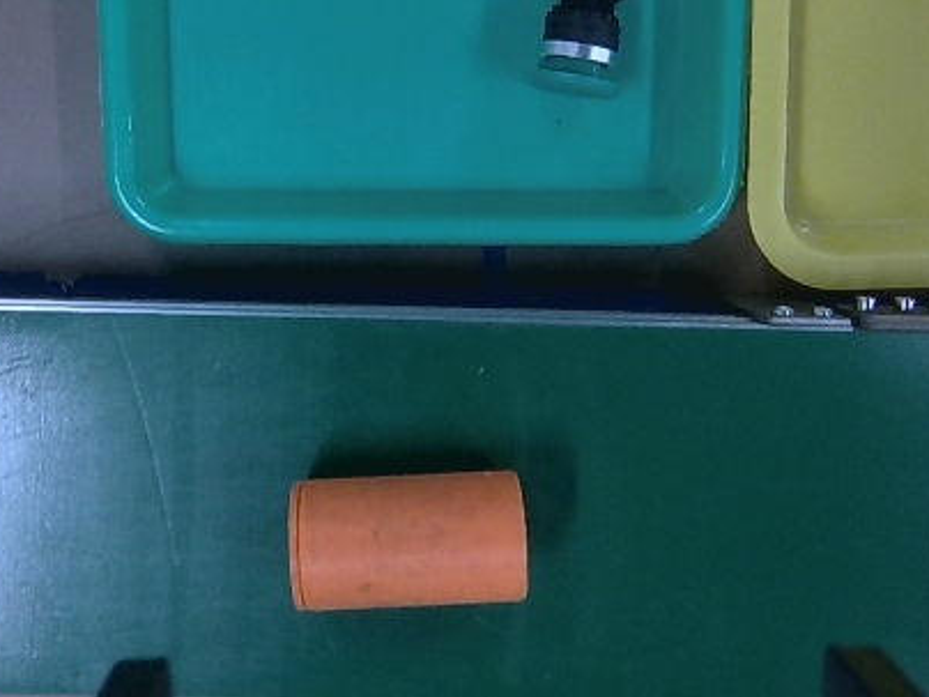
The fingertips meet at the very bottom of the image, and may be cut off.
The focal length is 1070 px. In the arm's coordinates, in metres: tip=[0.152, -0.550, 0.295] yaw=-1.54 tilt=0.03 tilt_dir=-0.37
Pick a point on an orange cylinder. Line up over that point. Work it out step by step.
Orange cylinder: at (435, 539)
Where the gripper would land: (438, 398)
Offset right in the image ≈ -0.002 m
Offset up in the image ≈ -0.044 m
Image right, in the arm's axes = (cos(yaw), sin(yaw)) = (cos(-1.54), sin(-1.54)) = (0.031, -1.000)
Image up, in the arm's axes = (-sin(yaw), cos(yaw)) = (1.000, 0.031)
Move = offset right × image right + offset up × image up = -0.002 × (0.031, -1.000) + (-0.044) × (1.000, 0.031) = (-0.044, 0.001) m
Target = tip + move = (0.152, -0.550) + (-0.044, 0.001) = (0.108, -0.549) m
Distance to move = √((-0.044)² + 0.001²) = 0.044 m
Already lined up (within 0.02 m)? 0.044 ≥ 0.02, so no
